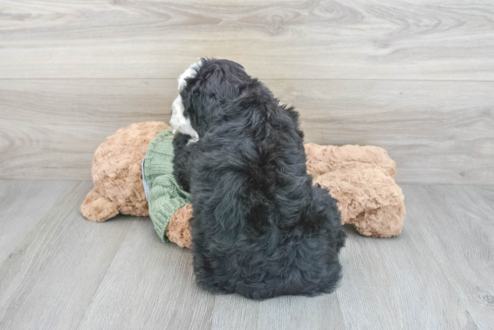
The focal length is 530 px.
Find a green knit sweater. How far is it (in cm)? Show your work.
Pixel: (162, 183)
Edges: (160, 132), (165, 241)
Apparent size = √((165 - 160)² + (241 - 132)²) = 109 px
Real size ≈ 14.1 cm
Depth = focal length × real size / apparent size = 530 × 14.1 / 109 = 68.6 cm
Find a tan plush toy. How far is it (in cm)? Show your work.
Pixel: (325, 167)
Edges: (93, 177), (400, 189)
Apparent size = √((400 - 93)² + (189 - 177)²) = 307 px
Real size ≈ 42.0 cm
Depth = focal length × real size / apparent size = 530 × 42.0 / 307 = 72.5 cm
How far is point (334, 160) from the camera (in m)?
0.753
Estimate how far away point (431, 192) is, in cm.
81.8
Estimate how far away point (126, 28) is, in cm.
75.7
